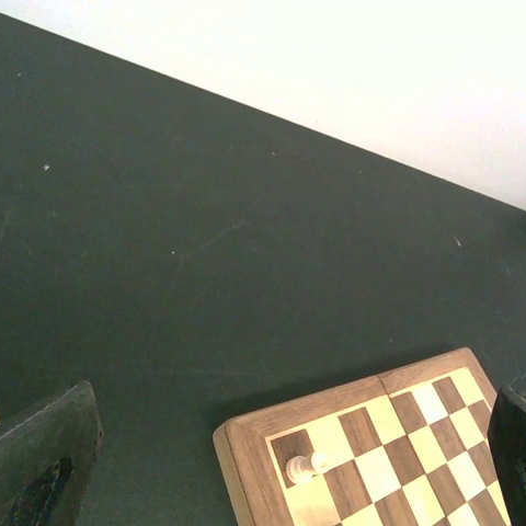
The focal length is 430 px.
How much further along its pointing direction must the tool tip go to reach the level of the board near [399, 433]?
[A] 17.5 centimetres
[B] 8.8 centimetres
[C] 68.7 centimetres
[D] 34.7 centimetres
A
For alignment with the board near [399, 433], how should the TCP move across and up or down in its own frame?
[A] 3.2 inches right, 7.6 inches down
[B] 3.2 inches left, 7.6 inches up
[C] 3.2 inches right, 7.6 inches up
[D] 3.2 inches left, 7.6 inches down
A
